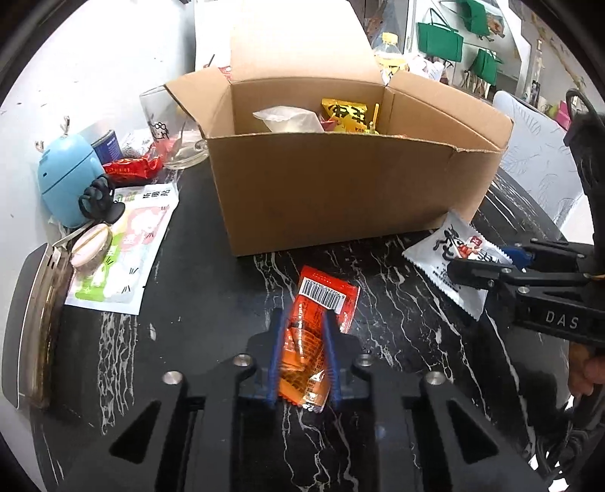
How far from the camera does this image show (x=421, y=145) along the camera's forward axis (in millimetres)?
108

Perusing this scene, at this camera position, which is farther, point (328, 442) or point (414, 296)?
point (414, 296)

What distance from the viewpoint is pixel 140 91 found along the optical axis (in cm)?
37.0

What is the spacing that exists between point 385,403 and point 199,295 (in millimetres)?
125

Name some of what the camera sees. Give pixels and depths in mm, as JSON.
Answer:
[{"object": "black marble table", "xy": [212, 288], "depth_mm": 144}]

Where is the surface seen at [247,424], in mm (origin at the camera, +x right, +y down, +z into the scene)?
(-27, 85, 93)

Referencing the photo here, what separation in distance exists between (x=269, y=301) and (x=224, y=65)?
54.5cm

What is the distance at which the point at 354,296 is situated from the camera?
0.14 metres

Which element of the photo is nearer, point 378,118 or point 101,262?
point 101,262

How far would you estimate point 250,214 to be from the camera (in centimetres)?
13.4

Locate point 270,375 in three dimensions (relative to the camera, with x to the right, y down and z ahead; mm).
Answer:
(-11, 42, 74)

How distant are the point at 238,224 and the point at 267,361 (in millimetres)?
86

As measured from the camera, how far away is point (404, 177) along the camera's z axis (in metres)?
0.13

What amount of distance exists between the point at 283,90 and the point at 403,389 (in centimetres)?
34.4

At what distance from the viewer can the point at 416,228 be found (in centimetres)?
17.8

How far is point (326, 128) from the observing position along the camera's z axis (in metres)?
0.26

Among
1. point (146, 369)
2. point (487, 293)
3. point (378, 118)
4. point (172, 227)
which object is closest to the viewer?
point (146, 369)

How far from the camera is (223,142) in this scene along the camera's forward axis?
96mm
